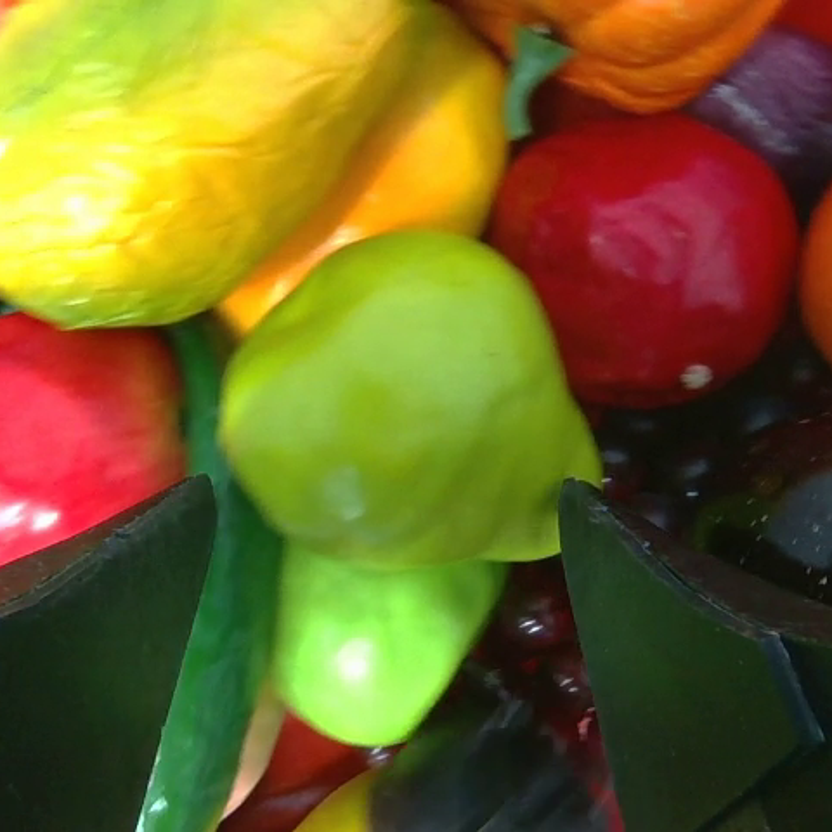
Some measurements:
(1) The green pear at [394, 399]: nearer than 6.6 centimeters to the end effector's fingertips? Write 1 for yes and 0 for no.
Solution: 1
